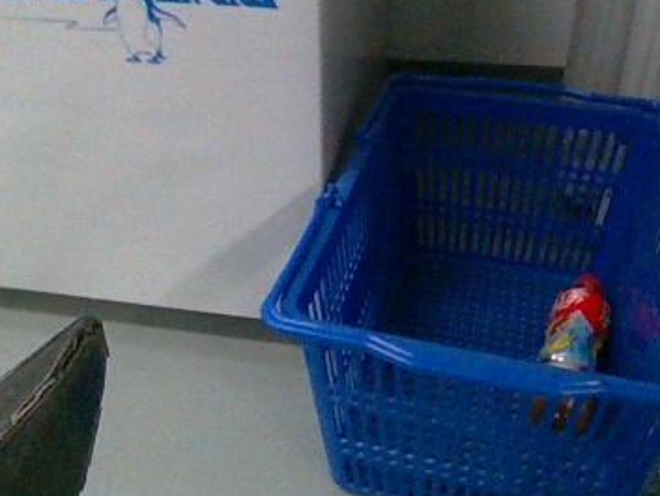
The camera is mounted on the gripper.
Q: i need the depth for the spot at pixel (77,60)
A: 667 mm
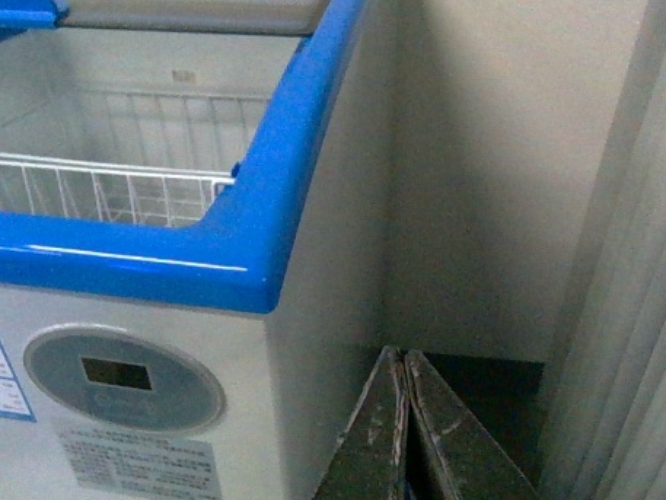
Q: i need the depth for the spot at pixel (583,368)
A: 749 mm
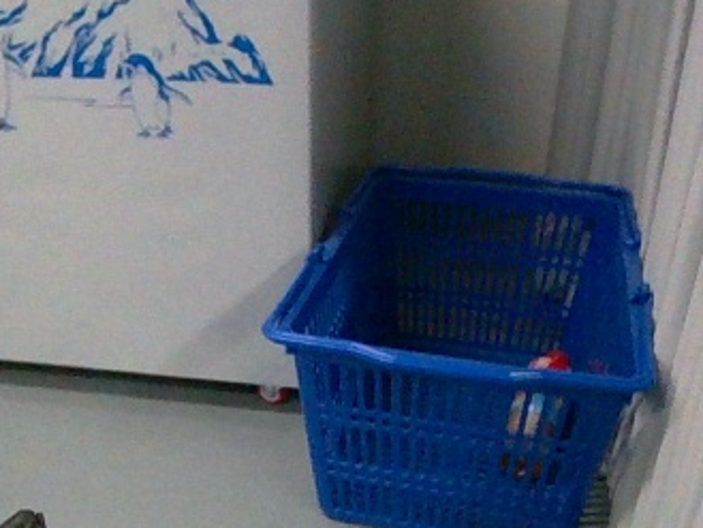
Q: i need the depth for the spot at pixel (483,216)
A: 1038 mm
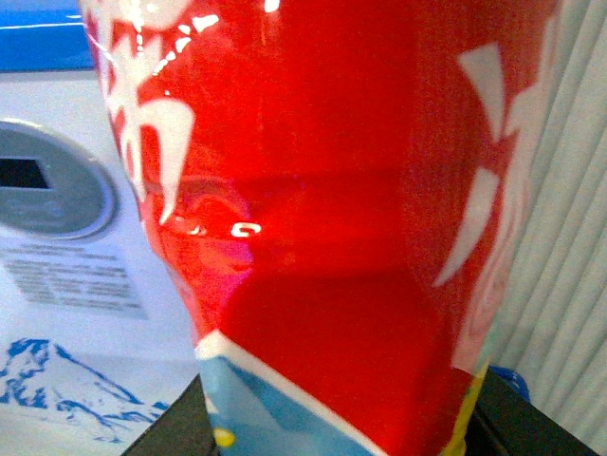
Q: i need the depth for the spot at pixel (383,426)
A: 69 mm
